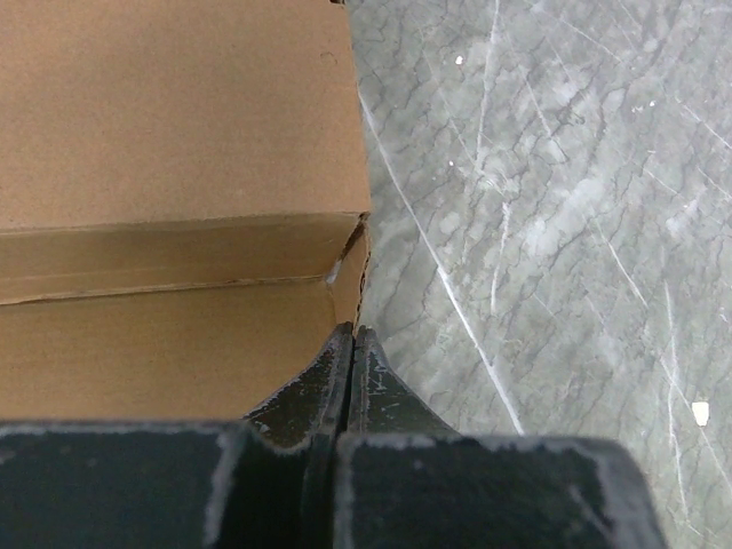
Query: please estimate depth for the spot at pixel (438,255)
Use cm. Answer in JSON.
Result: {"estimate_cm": 19.4}
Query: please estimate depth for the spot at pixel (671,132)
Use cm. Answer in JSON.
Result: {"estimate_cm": 22.7}
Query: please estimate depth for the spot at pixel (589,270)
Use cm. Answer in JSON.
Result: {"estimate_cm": 20.5}
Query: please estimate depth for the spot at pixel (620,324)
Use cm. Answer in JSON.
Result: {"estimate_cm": 20.3}
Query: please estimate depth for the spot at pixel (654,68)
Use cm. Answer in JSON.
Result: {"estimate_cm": 23.2}
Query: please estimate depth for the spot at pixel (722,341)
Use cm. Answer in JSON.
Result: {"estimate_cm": 21.1}
